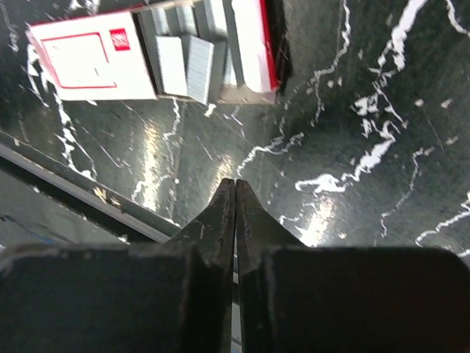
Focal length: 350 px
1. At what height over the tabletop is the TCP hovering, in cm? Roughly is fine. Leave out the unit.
2
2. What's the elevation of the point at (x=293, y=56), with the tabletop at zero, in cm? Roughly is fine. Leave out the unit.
0
